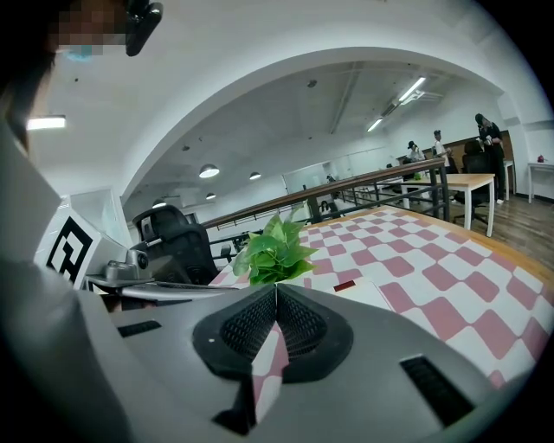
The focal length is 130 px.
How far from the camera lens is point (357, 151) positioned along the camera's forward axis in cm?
494.2

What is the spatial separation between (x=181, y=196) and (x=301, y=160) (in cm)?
578.2

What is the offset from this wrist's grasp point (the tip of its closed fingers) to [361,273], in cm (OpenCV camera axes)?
(23.4, 8.7, 18.9)

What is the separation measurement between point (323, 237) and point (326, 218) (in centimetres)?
47.4

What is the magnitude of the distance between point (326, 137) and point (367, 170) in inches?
95.69

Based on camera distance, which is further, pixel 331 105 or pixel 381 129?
pixel 381 129

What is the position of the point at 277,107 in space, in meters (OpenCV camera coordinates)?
(0.059, -3.184, 2.998)

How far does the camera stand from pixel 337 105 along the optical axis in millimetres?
3208

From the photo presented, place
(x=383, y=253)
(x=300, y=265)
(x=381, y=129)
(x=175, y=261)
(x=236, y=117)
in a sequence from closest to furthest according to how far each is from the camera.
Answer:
(x=300, y=265) → (x=383, y=253) → (x=175, y=261) → (x=236, y=117) → (x=381, y=129)

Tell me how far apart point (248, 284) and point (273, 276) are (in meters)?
0.23

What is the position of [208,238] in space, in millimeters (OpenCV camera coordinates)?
(-376, 98, 683)

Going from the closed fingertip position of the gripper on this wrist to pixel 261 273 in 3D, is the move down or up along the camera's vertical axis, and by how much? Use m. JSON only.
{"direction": "down", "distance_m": 0.048}

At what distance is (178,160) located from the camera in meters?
3.73

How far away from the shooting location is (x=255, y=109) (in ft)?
9.39

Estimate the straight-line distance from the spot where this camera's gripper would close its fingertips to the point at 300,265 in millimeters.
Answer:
146

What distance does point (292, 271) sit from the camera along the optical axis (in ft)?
0.80

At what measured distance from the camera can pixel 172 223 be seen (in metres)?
0.60

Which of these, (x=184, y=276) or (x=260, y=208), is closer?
(x=184, y=276)

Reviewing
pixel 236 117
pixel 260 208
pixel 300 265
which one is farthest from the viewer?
pixel 236 117

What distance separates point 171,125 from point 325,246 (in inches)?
74.66

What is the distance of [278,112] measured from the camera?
3.24 meters

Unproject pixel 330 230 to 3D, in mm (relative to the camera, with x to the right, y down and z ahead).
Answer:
(292, 52, 665)

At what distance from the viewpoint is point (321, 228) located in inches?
29.17

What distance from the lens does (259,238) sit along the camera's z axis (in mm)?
259

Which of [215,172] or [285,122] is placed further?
[285,122]

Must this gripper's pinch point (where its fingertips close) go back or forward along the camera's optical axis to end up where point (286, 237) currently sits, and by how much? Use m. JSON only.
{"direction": "forward", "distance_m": 0.172}

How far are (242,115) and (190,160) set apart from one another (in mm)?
2603
